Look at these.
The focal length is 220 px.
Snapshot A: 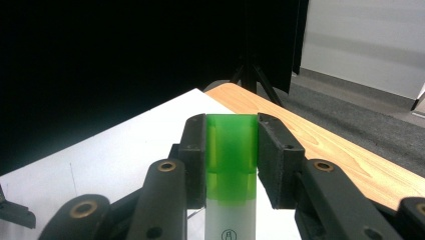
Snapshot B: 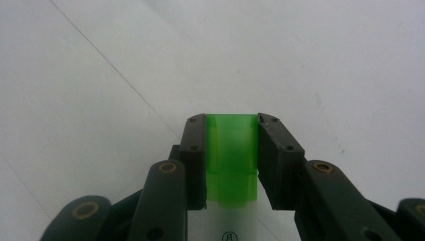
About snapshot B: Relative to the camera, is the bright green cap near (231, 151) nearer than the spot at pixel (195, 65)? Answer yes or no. Yes.
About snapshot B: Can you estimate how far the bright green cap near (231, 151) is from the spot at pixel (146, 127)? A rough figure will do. About 8 centimetres.
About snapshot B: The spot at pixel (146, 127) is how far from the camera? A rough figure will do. Roughly 15 centimetres.
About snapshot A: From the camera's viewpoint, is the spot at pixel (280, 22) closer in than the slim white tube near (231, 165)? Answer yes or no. No.
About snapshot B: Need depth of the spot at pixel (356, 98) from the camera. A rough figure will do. Its depth is about 15 centimetres.
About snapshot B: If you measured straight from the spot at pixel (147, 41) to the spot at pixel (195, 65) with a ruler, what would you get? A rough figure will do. 4 centimetres or so.
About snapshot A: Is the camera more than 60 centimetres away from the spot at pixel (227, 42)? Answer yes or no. Yes.
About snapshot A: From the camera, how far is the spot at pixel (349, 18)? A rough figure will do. 136 centimetres, roughly.
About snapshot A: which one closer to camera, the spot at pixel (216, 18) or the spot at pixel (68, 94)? The spot at pixel (68, 94) is in front.
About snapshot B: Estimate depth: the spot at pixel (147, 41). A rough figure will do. It's 16 centimetres away.
